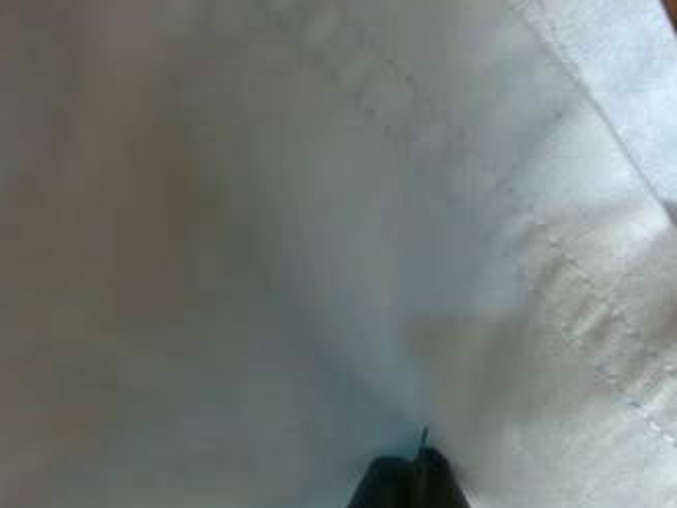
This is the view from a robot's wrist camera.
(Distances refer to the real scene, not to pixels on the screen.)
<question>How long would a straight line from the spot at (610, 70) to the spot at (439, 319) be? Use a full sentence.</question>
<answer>The spot at (439, 319) lies at a distance from the spot at (610, 70) of about 0.039 m.</answer>
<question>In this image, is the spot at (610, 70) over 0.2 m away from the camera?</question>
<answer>no</answer>
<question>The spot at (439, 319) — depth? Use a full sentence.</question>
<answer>The distance between the lens and the spot at (439, 319) is 0.090 m.</answer>
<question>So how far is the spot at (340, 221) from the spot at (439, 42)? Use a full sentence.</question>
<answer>The distance separating the spot at (340, 221) and the spot at (439, 42) is roughly 0.026 m.</answer>
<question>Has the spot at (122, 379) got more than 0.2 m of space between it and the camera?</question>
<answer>no</answer>
